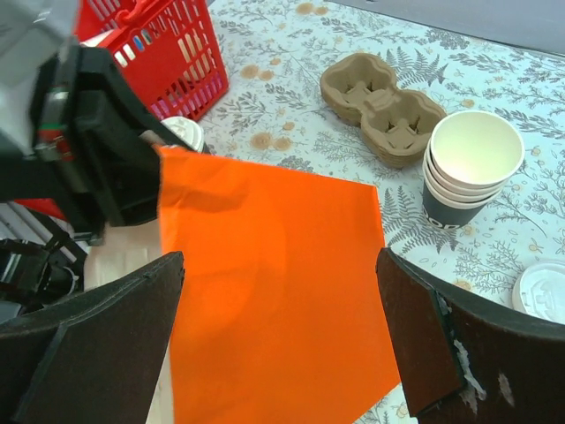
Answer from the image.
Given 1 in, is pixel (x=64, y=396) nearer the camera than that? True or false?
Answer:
false
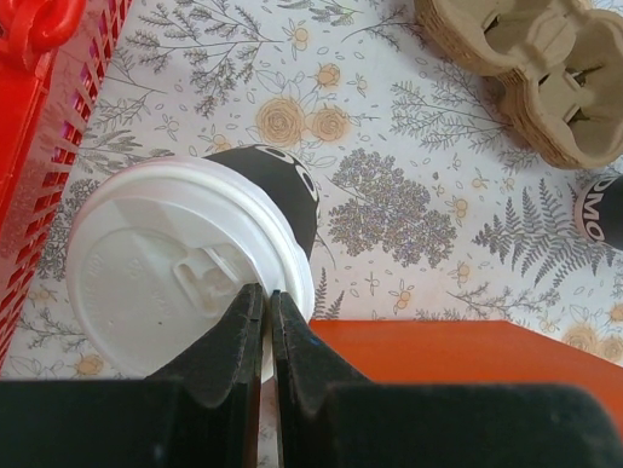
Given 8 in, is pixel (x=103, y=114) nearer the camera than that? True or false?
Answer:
false
